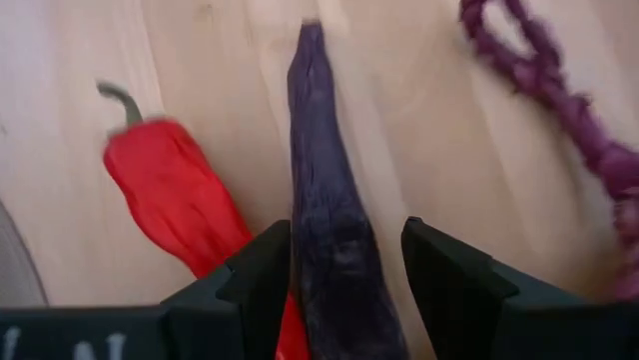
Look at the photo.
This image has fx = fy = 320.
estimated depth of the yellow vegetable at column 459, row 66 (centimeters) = not in the image
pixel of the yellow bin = not found
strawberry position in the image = no strawberry in view
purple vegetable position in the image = column 324, row 216
